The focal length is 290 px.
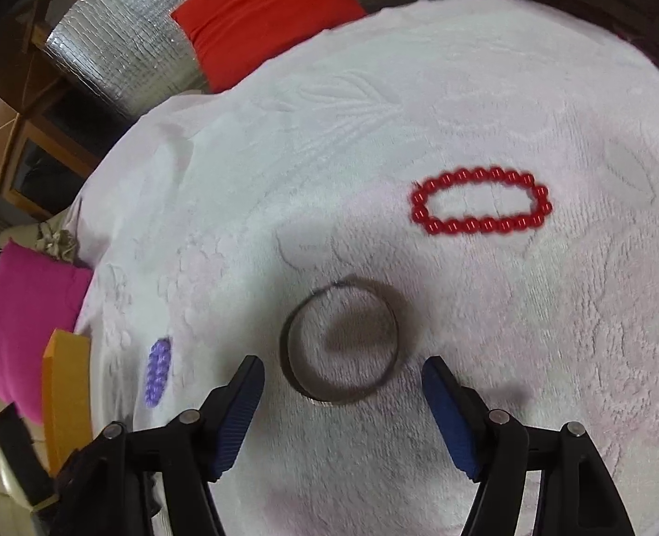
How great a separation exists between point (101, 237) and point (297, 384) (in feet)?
1.812

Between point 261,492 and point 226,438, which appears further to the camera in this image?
point 261,492

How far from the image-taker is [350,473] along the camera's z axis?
0.330ft

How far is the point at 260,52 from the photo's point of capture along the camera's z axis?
0.445 m

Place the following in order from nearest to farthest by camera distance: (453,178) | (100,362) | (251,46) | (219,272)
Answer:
(453,178) < (219,272) < (100,362) < (251,46)

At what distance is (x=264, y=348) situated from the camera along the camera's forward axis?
0.145 meters

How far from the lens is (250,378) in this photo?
98 mm

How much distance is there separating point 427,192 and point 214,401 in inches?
5.10

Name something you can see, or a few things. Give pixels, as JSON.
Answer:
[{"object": "metal bangle", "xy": [329, 398]}, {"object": "purple bracelet", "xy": [158, 370]}, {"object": "red bead bracelet", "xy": [479, 226]}]

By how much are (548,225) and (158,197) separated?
1.291 ft

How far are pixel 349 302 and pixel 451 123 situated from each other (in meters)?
0.125

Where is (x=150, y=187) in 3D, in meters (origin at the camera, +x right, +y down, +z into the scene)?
(-0.265, -0.122, 0.351)

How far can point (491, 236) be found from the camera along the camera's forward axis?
116 mm

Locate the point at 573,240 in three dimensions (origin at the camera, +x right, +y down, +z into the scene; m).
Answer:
(0.114, -0.015, 0.097)

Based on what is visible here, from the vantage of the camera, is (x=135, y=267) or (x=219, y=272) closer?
(x=219, y=272)

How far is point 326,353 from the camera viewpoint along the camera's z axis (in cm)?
12.9

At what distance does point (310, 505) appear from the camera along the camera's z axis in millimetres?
100

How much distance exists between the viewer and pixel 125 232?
1.141ft
